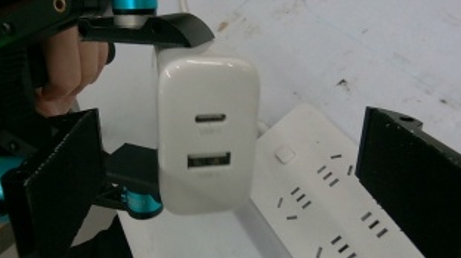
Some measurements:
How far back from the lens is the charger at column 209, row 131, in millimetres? 86 millimetres.
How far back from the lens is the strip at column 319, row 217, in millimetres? 222 millimetres.
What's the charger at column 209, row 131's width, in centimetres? The charger at column 209, row 131: about 2.7 centimetres.
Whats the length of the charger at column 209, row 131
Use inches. 1.8 inches.
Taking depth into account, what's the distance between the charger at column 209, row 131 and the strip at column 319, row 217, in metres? roughly 0.174 metres
